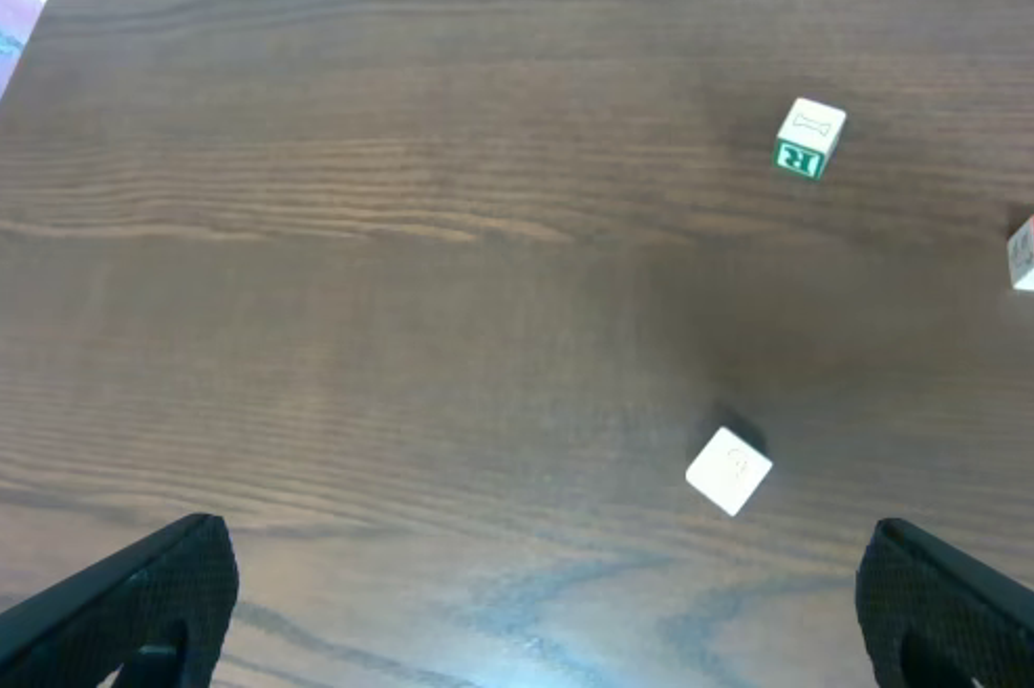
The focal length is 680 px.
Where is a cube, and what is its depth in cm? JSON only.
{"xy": [812, 129], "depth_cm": 38.6}
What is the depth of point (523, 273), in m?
0.42
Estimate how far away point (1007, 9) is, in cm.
42.5
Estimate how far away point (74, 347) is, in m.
0.47
